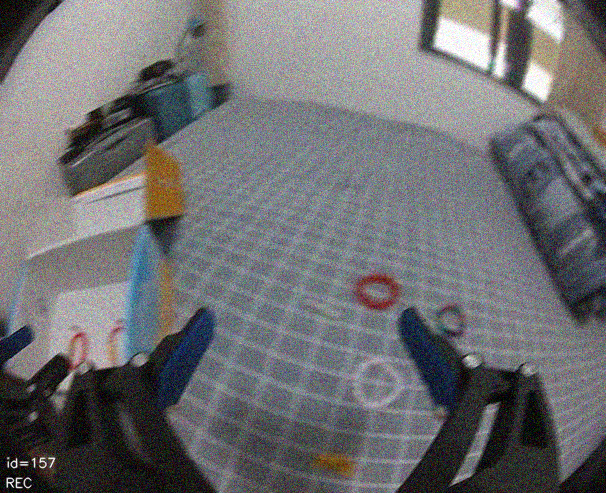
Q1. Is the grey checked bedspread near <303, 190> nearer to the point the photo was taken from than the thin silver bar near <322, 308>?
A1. no

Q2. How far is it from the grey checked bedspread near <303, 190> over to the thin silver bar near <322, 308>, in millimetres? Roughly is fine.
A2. around 338mm

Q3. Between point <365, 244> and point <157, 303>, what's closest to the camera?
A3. point <157, 303>

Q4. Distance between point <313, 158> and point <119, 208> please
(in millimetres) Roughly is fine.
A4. around 585mm

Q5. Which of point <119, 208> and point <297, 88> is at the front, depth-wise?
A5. point <119, 208>

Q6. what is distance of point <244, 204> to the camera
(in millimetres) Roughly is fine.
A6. around 515mm

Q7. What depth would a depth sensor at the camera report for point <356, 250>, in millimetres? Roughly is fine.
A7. around 440mm

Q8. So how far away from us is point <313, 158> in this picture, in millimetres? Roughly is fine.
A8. around 709mm

